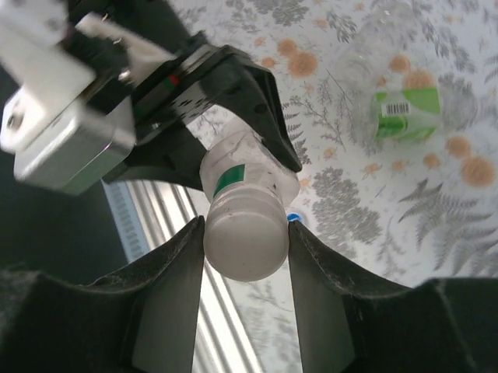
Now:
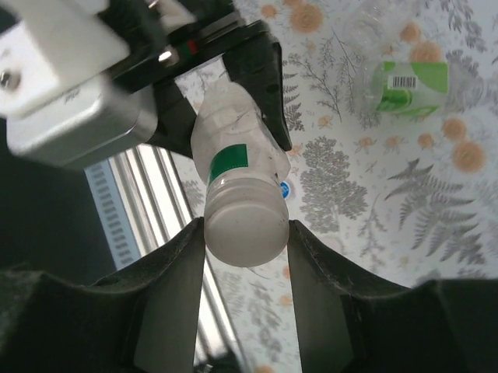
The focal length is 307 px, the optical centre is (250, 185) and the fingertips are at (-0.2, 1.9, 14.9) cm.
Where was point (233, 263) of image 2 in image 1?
[237, 276]
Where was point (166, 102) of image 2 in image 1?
[176, 141]
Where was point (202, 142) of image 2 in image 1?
[209, 171]
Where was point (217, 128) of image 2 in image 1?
[220, 155]
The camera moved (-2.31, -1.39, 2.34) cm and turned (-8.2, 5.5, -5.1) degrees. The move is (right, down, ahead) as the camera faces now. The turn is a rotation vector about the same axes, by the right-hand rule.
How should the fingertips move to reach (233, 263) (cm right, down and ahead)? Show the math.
Match in image 1: (237, 276)
Lens distortion: small
Without the rotation = (237, 276) rotated by (8.2, -5.5, 5.1) degrees = (202, 228)
Shift in y = 228 - 263 = -35 px
Pixels from centre = 228 - 185 = 43 px
Depth = (focal length * move down - pixels from centre * move ahead) / shift = (307 * (-1.39) - 43 * 2.34) / (-35) = (-426.73 - 100.62) / (-35) = -527.35 / (-35) = 15.1 cm
Right of the camera = (x - centre x) * depth / focal length = (233 - 250) * 15.1 / 307 = -0.8 cm
Down from the camera = (y - centre y) * depth / focal length = (263 - 185) * 15.1 / 307 = 3.8 cm
From the fingertips = (right, down, depth) - fingertips = (-0.8, 3.8, 15.1) - (-0.2, 1.9, 14.9) = (-0.6, 1.9, 0.2) cm
Would the fingertips close on that exact spot? maybe
